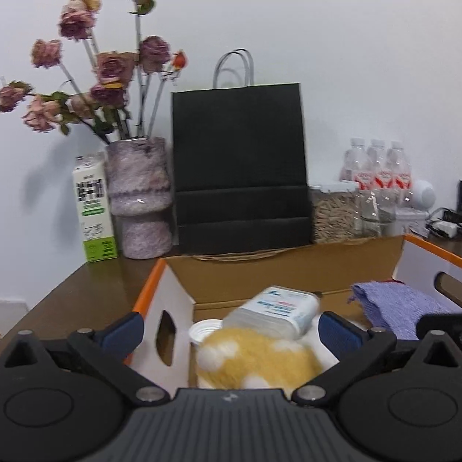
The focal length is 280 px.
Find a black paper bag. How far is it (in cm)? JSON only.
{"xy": [239, 162], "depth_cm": 49.5}
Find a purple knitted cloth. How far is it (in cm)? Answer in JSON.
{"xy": [396, 307], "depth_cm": 18.5}
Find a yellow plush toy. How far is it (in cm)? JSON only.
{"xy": [256, 357], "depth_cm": 16.2}
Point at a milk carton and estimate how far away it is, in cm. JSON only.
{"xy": [94, 213], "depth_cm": 52.3}
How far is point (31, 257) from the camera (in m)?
0.649
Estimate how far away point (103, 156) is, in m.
0.518
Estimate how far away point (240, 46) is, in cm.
51.7
